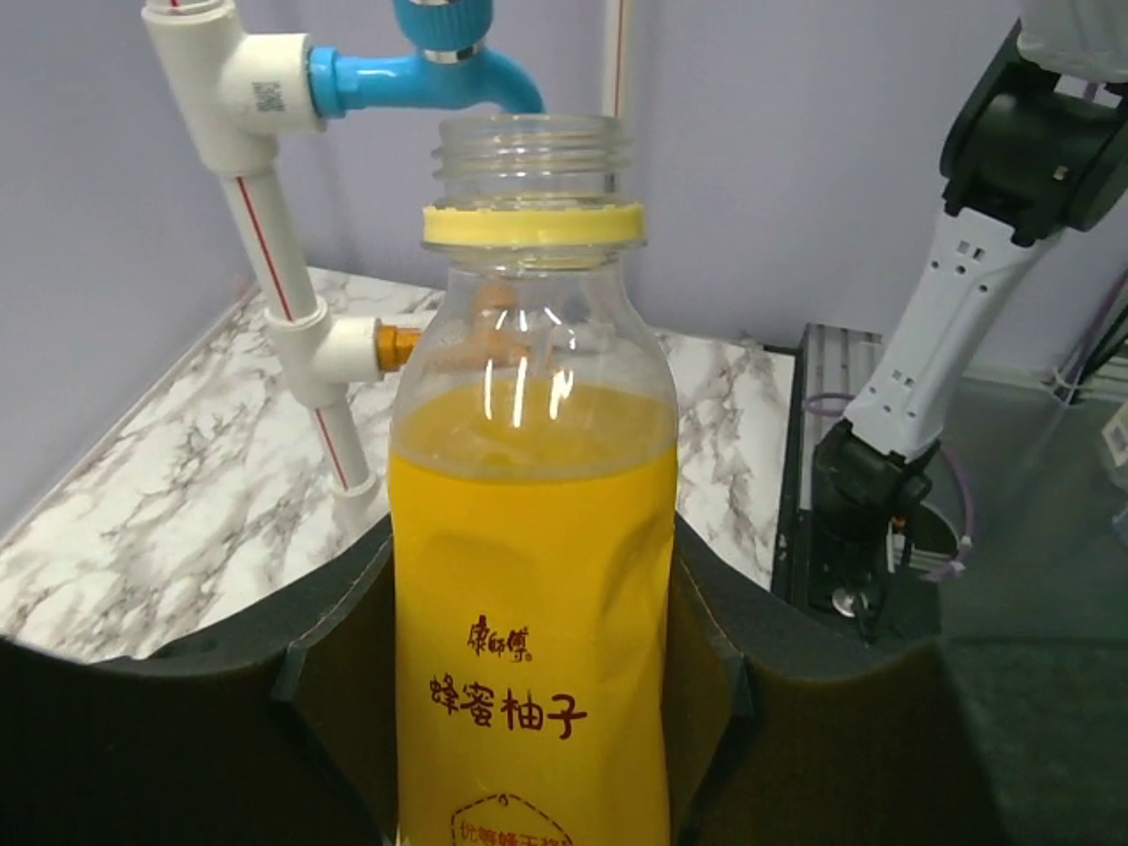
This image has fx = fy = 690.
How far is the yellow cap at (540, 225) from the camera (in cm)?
9.2
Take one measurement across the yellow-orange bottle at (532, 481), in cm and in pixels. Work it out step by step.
Real size: about 4.2 cm
Edges: (390, 481), (675, 481)
Size in pixels = 675 - 390 = 285 px
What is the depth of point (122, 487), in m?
0.70
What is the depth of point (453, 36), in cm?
26.0
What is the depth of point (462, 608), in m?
0.09
